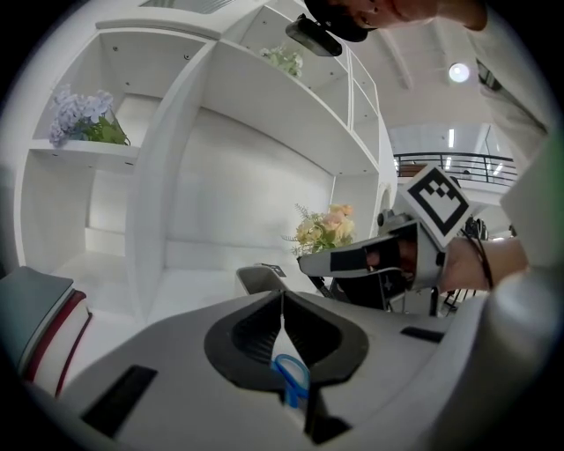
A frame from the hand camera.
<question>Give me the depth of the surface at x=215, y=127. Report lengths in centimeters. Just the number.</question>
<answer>34.7</answer>
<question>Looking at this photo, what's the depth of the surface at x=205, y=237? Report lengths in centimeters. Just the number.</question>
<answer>38.9</answer>
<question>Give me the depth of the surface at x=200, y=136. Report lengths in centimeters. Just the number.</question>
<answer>32.8</answer>
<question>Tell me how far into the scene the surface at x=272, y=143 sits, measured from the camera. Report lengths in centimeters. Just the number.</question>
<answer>46.9</answer>
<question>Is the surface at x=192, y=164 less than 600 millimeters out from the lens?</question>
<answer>yes</answer>
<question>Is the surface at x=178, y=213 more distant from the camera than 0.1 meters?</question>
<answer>yes</answer>
